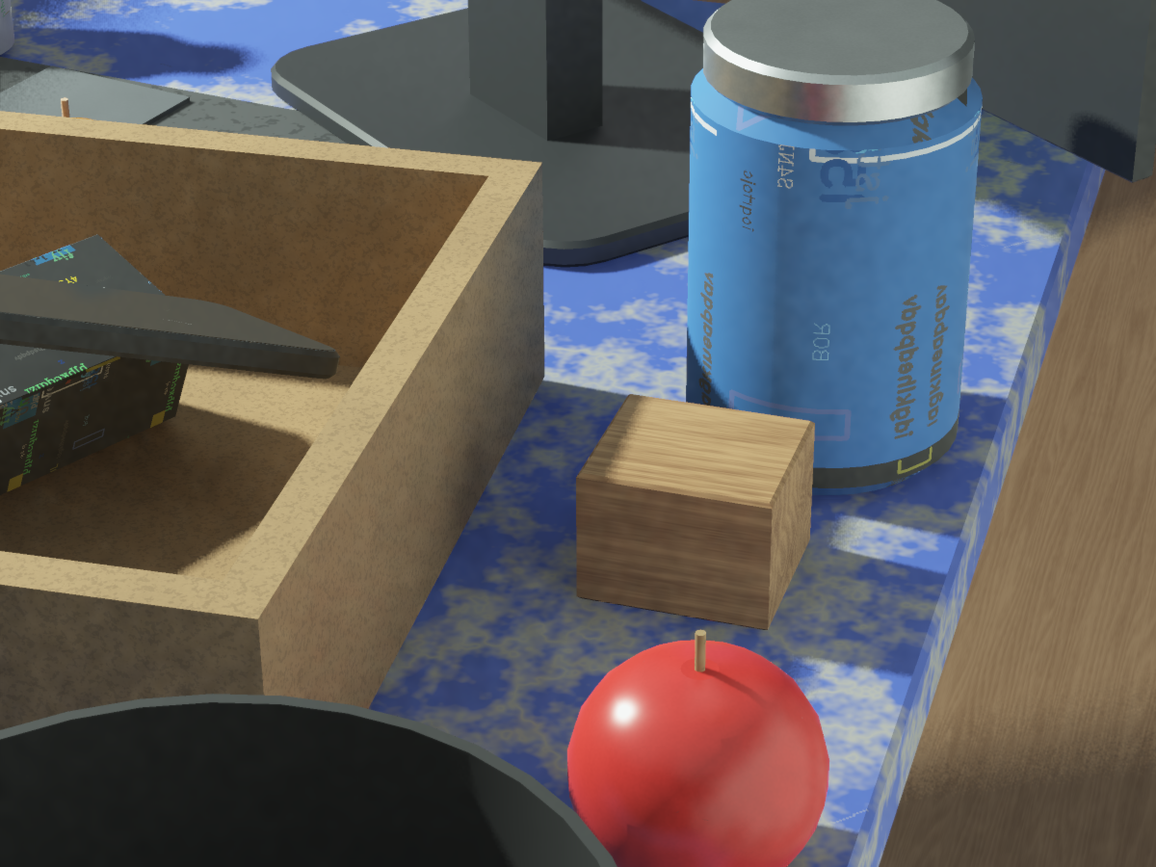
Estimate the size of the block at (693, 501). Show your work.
Actual span ≈ 6.1 cm
Edge pixels: (677, 613), (708, 406)
Span in pixels = √((708 − 677)² + (613 − 406)²) = 209 px
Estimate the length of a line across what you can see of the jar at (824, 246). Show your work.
Actual span ≈ 8.2 cm
Edge pixels: (689, 244), (970, 249)
Span in pixels = √((970 − 689)² + (249 − 244)²) = 281 px
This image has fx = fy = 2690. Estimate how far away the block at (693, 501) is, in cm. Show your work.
Distance from the camera = focal length × actual span / span in pixels = 2690 × 6.1 / 209 = 78.5 cm
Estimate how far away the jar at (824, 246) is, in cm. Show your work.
Distance from the camera = focal length × actual span / span in pixels = 2690 × 8.2 / 281 = 78.5 cm
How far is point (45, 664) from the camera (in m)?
0.632
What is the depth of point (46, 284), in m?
0.759
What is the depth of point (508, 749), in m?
0.694
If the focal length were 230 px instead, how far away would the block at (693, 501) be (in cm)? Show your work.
Distance from the camera = focal length × actual span / span in pixels = 230 × 6.1 / 209 = 6.7 cm
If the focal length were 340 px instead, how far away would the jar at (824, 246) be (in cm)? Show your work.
Distance from the camera = focal length × actual span / span in pixels = 340 × 8.2 / 281 = 9.9 cm
